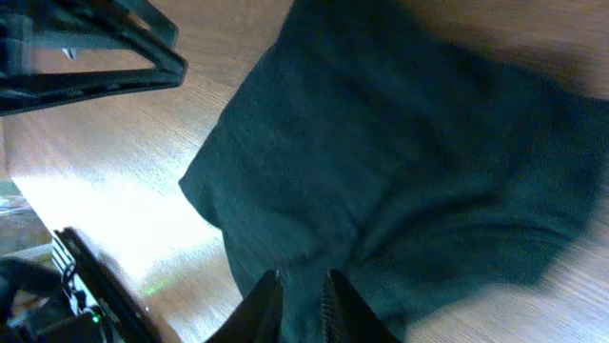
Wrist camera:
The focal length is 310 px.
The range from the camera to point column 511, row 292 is 14.8 cm.
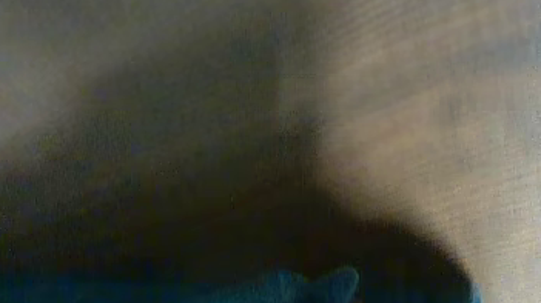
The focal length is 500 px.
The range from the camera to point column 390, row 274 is 15.6 cm.
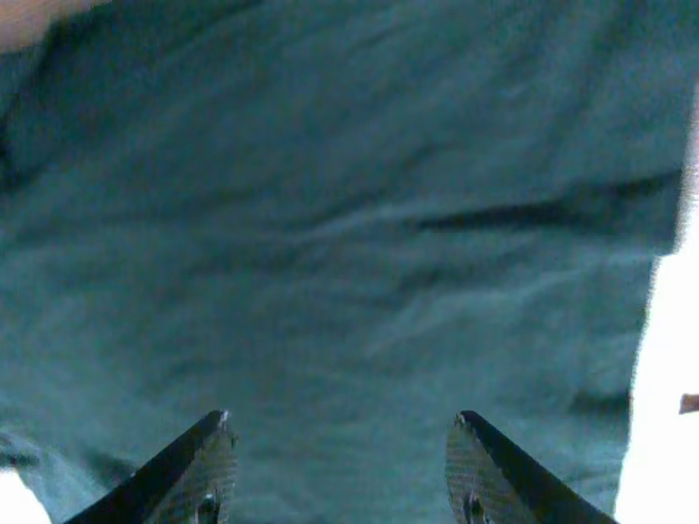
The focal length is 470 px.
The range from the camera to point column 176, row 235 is 28.8 cm.
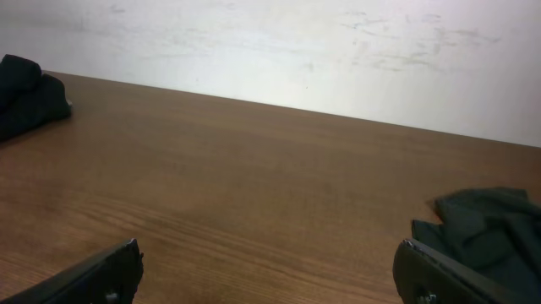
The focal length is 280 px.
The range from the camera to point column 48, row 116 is 49.9 cm.
